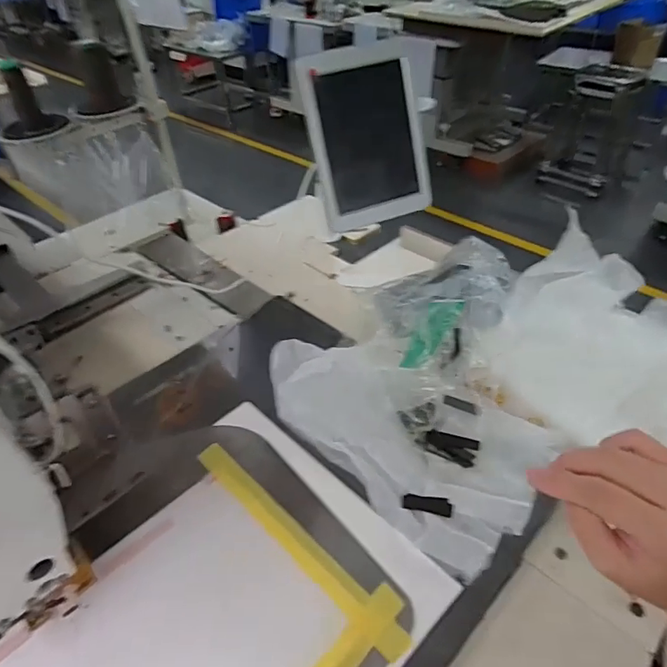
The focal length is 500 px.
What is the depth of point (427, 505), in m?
0.475
